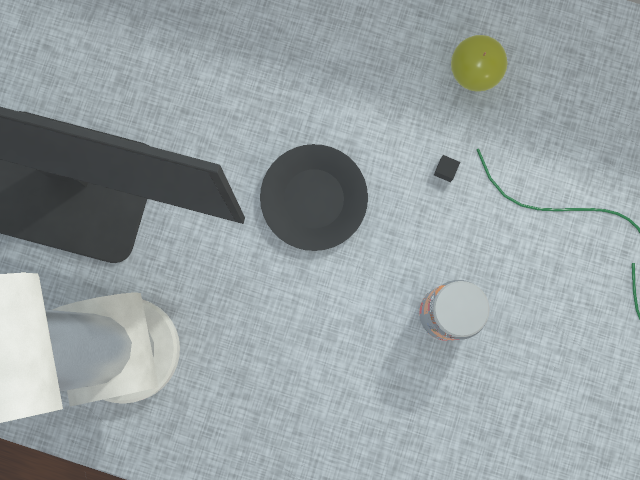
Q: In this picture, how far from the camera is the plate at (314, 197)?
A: 1.28 meters
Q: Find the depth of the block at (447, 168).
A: 1.26 meters
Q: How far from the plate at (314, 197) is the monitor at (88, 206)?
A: 0.31 meters
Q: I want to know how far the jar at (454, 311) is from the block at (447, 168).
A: 0.22 meters
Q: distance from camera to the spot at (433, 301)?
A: 1.15 meters
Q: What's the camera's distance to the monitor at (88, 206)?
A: 1.27 meters
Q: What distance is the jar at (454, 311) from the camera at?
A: 1.13 meters
